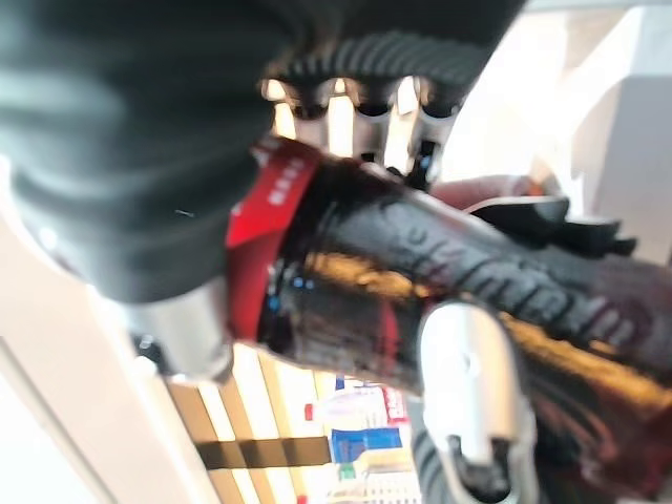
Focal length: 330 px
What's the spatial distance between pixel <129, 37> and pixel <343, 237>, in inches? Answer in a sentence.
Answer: A string stretched from pixel <129, 37> to pixel <343, 237> would measure 2.8 in.
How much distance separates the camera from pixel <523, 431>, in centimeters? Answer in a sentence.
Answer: Pixel <523, 431> sits 7.6 cm from the camera.
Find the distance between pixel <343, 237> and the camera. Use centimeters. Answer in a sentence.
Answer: From the lens, pixel <343, 237> is about 10.1 cm away.
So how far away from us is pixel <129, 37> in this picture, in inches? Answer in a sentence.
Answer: Along the camera's viewing axis, pixel <129, 37> is 1.5 in out.
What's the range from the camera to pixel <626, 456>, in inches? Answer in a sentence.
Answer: Seen from the camera, pixel <626, 456> lies at a depth of 3.8 in.
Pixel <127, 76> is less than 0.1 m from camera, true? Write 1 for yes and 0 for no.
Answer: 1
